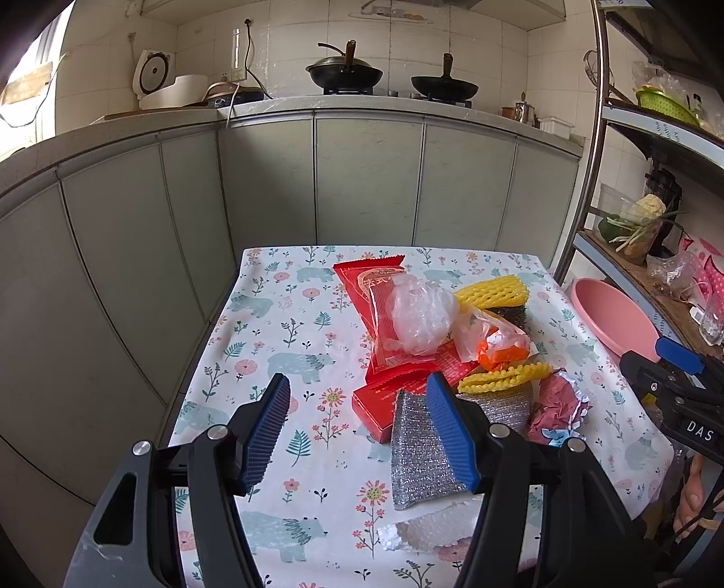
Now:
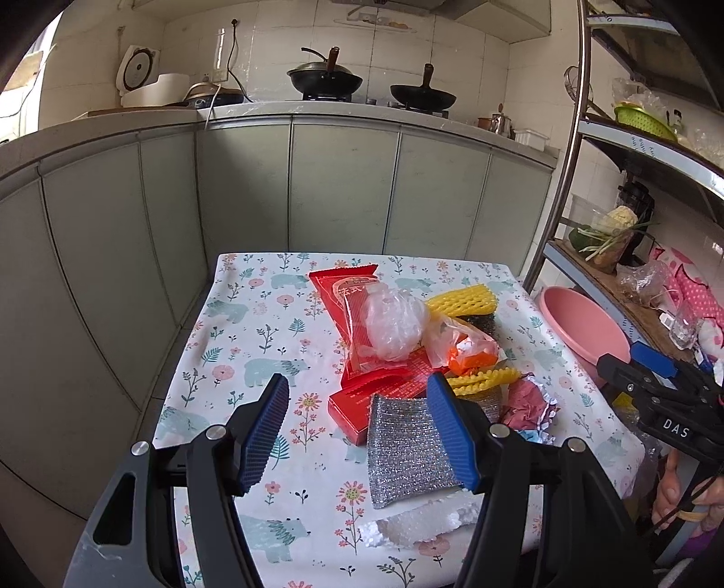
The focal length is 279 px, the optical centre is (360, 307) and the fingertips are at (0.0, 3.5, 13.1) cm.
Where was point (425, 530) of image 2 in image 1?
[446, 534]
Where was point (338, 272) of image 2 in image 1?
[363, 264]
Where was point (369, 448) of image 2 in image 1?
[392, 447]
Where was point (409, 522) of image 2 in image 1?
[431, 526]
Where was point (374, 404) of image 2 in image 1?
[400, 400]
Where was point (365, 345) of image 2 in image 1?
[391, 339]
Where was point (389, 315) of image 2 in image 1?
[416, 307]
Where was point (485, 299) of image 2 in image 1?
[516, 290]
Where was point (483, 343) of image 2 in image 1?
[514, 337]
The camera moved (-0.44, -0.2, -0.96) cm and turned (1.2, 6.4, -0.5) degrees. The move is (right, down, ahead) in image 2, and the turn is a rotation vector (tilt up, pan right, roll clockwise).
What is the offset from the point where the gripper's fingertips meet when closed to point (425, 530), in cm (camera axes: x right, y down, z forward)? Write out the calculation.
Same point in image 1: (446, 534)
Lens distortion: too large to triangulate
Estimated depth ≈ 14.3 cm
Right of the camera ≈ 4.5 cm
Down from the camera ≈ 15.4 cm
Offset = (right, down, depth) − fingertips = (4.5, 15.4, 14.3) − (0.0, 3.5, 13.1) = (4.5, 11.9, 1.2) cm
Would the fingertips close on that exact spot? no
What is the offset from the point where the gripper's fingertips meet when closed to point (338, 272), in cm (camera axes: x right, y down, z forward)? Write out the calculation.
Same point in image 1: (363, 264)
Lens distortion: small
Without the rotation = (363, 264) rotated by (-1.2, -6.4, 0.5) degrees = (332, 270)
Shift in x = 332 − 338 = -6 px, too small to triangulate
Estimated depth ≈ 28.0 cm
Right of the camera = (x − centre x) × depth ÷ focal length = (338 − 360) × 28.0 ÷ 279 = -2.2 cm
Down from the camera = (y − centre y) × depth ÷ focal length = (272 − 307) × 28.0 ÷ 279 = -3.5 cm
Offset = (right, down, depth) − fingertips = (-2.2, -3.5, 28.0) − (0.0, 3.5, 13.1) = (-2.2, -7.0, 14.9) cm
Would the fingertips close on that exact spot? no
